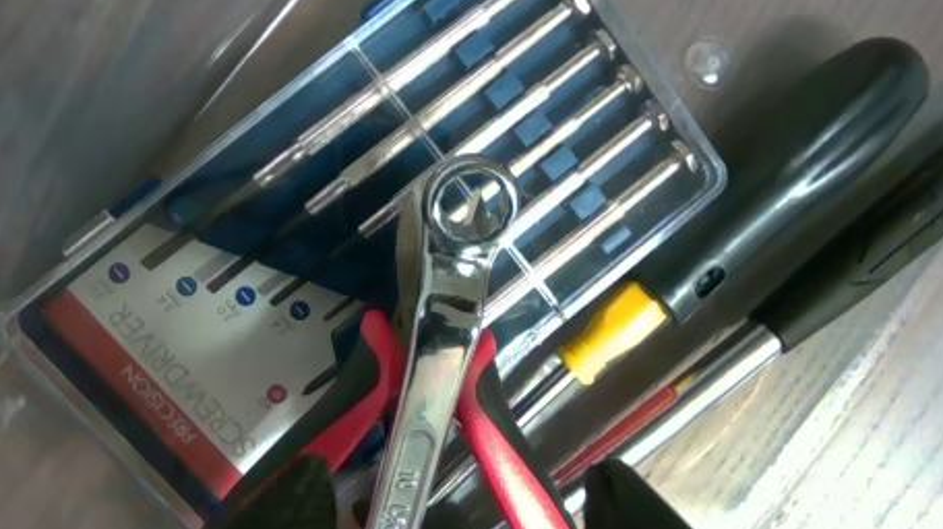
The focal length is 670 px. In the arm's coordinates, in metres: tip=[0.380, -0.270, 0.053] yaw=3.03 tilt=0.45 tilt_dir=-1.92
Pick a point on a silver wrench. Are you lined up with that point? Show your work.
Silver wrench: at (447, 246)
Going straight down, the gripper lands at: (446, 458)
Gap right in the picture: about 0.001 m
Gap up in the picture: about 0.034 m
Picture right, in the arm's axes = (cos(yaw), sin(yaw)) = (cos(3.03), sin(3.03)) = (-0.994, 0.111)
Picture up, in the arm's axes = (-sin(yaw), cos(yaw)) = (-0.111, -0.994)
Move = gap right * picture right + gap up * picture up = 0.001 * (-0.994, 0.111) + 0.034 * (-0.111, -0.994) = (-0.005, -0.034) m
New position = tip + move = (0.380, -0.270) + (-0.005, -0.034) = (0.375, -0.304) m
Distance to move = sqrt((-0.005)^2 + (-0.034)^2) = 0.034 m
Lined up (within 0.02 m)? 0.034 >= 0.02, so no
